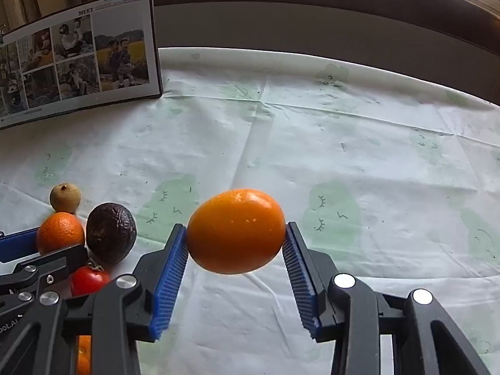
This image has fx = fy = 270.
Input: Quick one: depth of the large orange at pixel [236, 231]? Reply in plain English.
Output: Along the camera's viewing axis, the large orange at pixel [236, 231] is 10.2 centimetres out.
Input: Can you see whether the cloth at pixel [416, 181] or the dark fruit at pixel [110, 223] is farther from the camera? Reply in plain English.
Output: As for the cloth at pixel [416, 181] and the dark fruit at pixel [110, 223], the farther away is the cloth.
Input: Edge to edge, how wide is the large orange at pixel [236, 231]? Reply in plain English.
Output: The large orange at pixel [236, 231] is approximately 4.1 centimetres in width.
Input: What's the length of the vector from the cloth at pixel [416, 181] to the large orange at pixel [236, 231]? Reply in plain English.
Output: As the crow flies, the cloth at pixel [416, 181] to the large orange at pixel [236, 231] is 19.3 centimetres.
